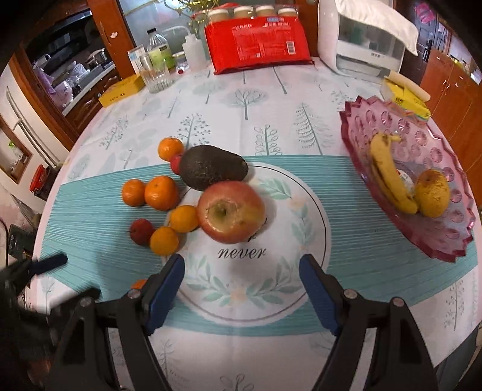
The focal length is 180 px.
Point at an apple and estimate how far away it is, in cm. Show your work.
Pixel: (231, 211)
Edges: (209, 186), (251, 236)
Span in the image = sqrt((251 - 209)**2 + (236 - 186)**2) = 65 px
True span ~ 6.3 cm
Distance = focal length * true span / span in the image = 180 * 6.3 / 65 = 17.4 cm
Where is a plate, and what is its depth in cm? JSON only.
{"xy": [313, 204], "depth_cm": 21.5}
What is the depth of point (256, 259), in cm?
19.5
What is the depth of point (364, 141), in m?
0.22
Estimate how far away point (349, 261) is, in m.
0.18
